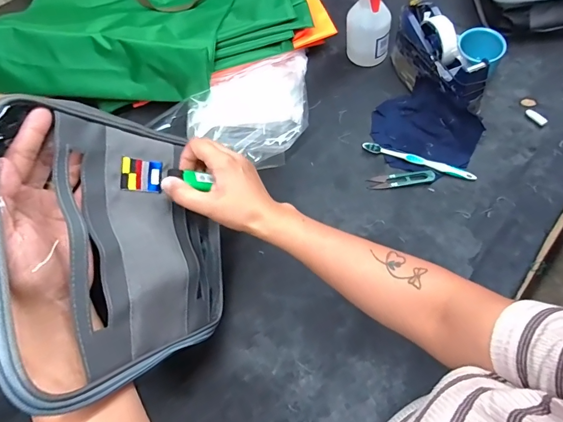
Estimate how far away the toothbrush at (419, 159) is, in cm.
57.3
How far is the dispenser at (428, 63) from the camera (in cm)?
60.5
